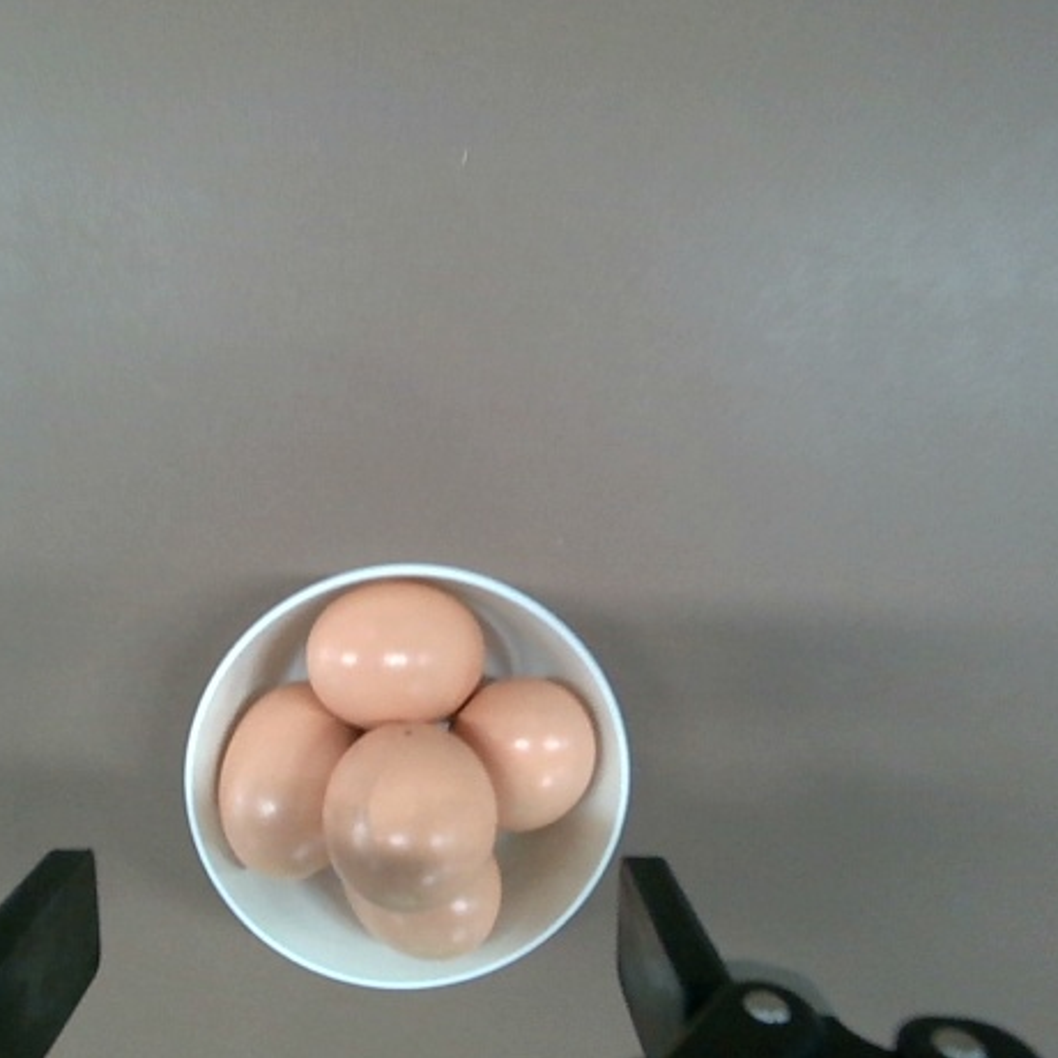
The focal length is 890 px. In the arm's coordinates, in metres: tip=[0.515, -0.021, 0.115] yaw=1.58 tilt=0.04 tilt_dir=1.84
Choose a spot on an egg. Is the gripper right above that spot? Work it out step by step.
Egg: pixel (396, 649)
Going straight down, the gripper lands at: (367, 792)
Gap right in the image: about 0.007 m
Gap up in the image: about 0.027 m
Image right, in the arm's axes = (cos(yaw), sin(yaw)) = (cos(1.58), sin(1.58)) = (-0.009, 1.000)
Image up, in the arm's axes = (-sin(yaw), cos(yaw)) = (-1.000, -0.009)
Move = gap right * image right + gap up * image up = 0.007 * (-0.009, 1.000) + 0.027 * (-1.000, -0.009) = (-0.027, 0.007) m
Goal = tip + move = (0.515, -0.021) + (-0.027, 0.007) = (0.488, -0.014) m
Distance to move = sqrt((-0.027)^2 + 0.007^2) = 0.028 m
Lined up (within 0.02 m)? 0.028 >= 0.02, so no
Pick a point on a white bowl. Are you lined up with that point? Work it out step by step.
White bowl: pixel (553, 863)
Going straight down, the gripper lands at: (367, 792)
Gap right in the image: about 0.051 m
Gap up in the image: about -0.039 m
Image right, in the arm's axes = (cos(yaw), sin(yaw)) = (cos(1.58), sin(1.58)) = (-0.009, 1.000)
Image up, in the arm's axes = (-sin(yaw), cos(yaw)) = (-1.000, -0.009)
Move = gap right * image right + gap up * image up = 0.051 * (-0.009, 1.000) + (-0.039) * (-1.000, -0.009) = (0.039, 0.051) m
Goal = tip + move = (0.515, -0.021) + (0.039, 0.051) = (0.554, 0.030) m
Distance to move = sqrt(0.039^2 + 0.051^2) = 0.064 m
Lined up (within 0.02 m)? 0.064 >= 0.02, so no
